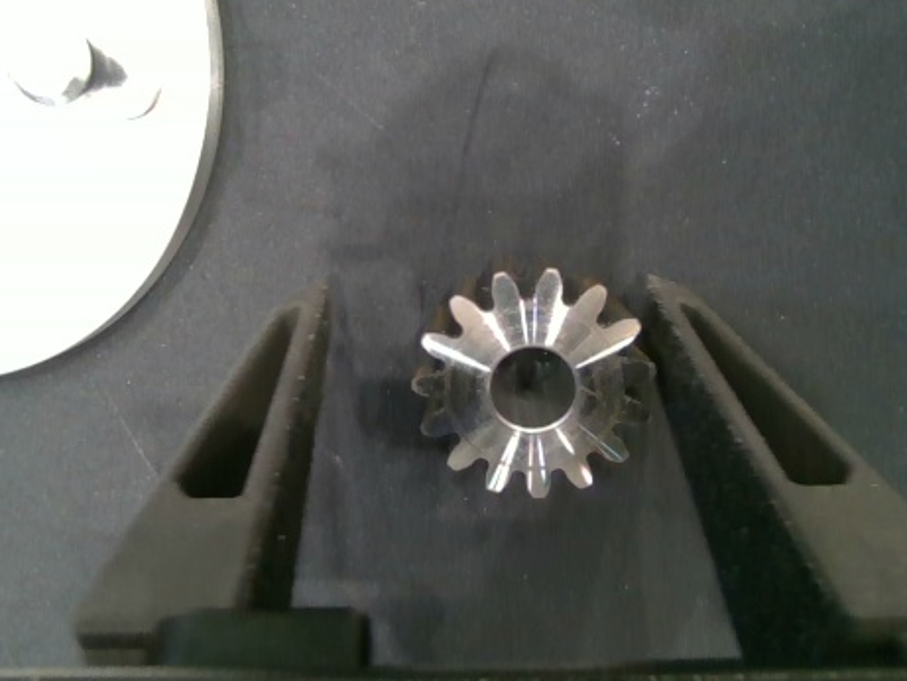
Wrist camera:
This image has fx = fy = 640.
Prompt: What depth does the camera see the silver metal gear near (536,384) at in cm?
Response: 11.3 cm

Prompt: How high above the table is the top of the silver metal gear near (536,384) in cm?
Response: 2.6 cm

